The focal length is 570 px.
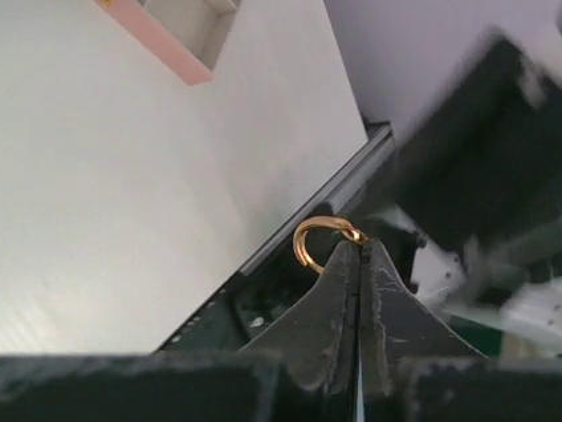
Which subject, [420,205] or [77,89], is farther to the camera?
[77,89]

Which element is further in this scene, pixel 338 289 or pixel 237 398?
pixel 338 289

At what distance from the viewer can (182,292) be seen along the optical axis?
528 mm

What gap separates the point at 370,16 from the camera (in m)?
0.76

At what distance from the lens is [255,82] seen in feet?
2.02

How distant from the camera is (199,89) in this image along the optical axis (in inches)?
21.72

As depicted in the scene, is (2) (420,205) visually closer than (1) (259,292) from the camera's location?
Yes

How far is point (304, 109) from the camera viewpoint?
684mm

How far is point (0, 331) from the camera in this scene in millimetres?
407

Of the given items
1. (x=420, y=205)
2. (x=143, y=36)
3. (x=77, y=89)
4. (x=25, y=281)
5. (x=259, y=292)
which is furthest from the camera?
(x=259, y=292)

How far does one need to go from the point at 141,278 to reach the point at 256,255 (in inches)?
5.69

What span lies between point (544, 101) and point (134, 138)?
0.34 m

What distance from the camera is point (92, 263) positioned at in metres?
0.46

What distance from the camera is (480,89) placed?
0.812 ft

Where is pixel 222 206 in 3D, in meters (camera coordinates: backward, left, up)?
(-0.571, 0.055, 0.005)

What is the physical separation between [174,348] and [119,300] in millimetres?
71

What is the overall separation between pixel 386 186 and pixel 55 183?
0.914 ft

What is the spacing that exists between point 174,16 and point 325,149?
26.5cm

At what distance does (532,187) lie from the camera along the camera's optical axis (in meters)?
0.24

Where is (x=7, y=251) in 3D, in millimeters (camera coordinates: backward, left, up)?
(-411, 180, -26)

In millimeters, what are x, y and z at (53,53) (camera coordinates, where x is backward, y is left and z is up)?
(-442, 165, 116)

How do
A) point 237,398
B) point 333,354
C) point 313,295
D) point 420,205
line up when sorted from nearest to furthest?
1. point 237,398
2. point 333,354
3. point 313,295
4. point 420,205

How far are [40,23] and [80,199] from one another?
0.13 metres
